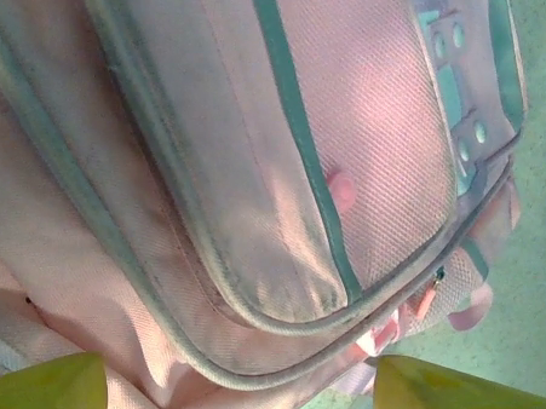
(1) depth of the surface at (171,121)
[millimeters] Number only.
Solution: 124
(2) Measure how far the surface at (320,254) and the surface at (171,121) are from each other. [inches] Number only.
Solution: 2.8
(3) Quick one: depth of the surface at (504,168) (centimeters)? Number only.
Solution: 33.3
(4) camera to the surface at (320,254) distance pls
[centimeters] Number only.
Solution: 16.3
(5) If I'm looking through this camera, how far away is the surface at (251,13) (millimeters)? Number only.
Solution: 140
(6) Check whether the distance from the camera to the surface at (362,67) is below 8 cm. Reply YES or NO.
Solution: NO
